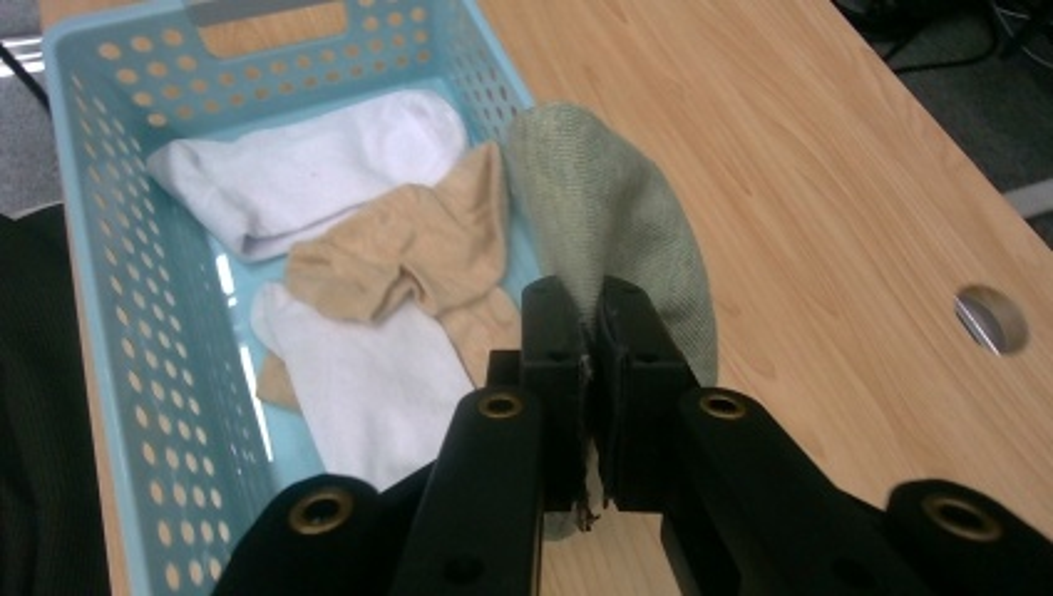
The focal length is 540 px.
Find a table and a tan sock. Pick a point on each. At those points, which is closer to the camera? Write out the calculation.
Table: pixel (795, 224), depth ≈ 36.7 cm
Tan sock: pixel (398, 254), depth ≈ 30.3 cm
Comparison: 30.3 < 36.7
Closer to the camera: tan sock
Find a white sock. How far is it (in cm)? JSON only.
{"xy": [309, 170], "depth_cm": 32.4}
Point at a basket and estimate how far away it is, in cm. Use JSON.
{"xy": [117, 324], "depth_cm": 21.5}
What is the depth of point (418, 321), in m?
0.29
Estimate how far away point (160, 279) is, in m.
0.27
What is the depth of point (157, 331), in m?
0.24
